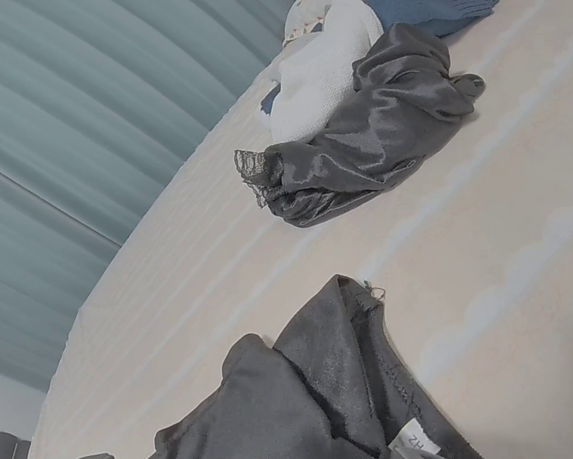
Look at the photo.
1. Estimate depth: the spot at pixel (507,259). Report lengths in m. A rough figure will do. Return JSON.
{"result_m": 0.14}
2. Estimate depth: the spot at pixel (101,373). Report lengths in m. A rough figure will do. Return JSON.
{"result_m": 0.47}
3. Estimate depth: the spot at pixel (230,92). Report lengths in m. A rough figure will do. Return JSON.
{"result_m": 1.35}
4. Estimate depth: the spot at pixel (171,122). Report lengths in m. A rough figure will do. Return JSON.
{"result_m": 1.33}
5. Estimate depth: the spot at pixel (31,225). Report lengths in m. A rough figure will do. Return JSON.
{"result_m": 1.27}
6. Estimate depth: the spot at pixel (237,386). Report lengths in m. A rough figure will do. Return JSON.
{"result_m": 0.19}
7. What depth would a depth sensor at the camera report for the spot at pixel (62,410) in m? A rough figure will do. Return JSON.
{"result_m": 0.57}
